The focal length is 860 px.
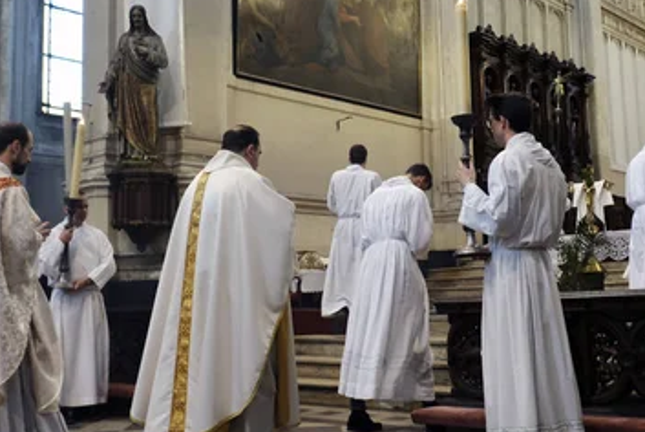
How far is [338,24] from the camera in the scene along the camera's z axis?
1113cm

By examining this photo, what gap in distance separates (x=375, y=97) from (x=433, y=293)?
2995 mm

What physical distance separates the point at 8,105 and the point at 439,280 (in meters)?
7.62

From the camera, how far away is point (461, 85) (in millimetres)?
12603

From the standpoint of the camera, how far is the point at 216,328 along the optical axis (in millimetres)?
3969

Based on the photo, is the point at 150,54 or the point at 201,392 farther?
the point at 150,54

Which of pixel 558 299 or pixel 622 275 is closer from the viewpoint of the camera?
pixel 558 299

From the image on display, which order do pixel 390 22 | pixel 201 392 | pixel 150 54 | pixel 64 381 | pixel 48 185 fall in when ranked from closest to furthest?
pixel 201 392 < pixel 64 381 < pixel 150 54 < pixel 390 22 < pixel 48 185

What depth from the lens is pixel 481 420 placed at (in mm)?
4309

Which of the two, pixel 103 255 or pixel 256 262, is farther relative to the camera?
pixel 103 255

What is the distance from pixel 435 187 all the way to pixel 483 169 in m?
1.11

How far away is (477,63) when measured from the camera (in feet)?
43.9

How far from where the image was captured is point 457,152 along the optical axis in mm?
12596

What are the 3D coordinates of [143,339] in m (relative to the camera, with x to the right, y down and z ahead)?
(-1.44, 0.99, 7.08)

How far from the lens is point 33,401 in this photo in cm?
427

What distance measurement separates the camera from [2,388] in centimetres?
410

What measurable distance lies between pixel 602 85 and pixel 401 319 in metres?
12.7

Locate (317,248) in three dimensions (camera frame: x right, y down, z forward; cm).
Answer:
(-6, 39, 1059)

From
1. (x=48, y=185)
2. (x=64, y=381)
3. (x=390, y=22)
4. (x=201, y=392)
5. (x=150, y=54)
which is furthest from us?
(x=48, y=185)

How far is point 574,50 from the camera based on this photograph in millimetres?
16670

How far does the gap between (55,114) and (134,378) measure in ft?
30.3

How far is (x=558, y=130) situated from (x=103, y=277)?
10465 millimetres

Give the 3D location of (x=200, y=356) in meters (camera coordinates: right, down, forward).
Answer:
(-0.55, 0.63, 3.93)
